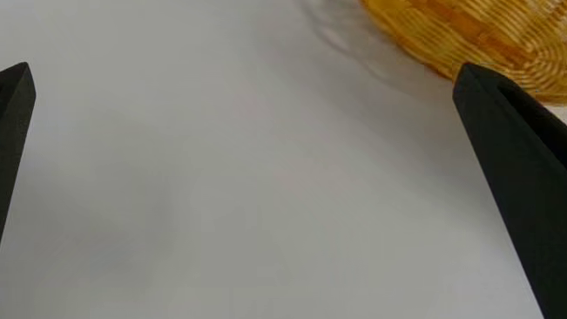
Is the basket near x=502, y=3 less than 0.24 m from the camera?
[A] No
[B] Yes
A
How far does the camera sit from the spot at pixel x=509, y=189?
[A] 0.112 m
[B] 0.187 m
A
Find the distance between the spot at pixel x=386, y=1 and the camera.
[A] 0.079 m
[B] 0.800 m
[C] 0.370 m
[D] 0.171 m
C
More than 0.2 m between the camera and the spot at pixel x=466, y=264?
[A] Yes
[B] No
A
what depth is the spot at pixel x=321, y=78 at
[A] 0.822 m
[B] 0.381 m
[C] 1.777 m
B
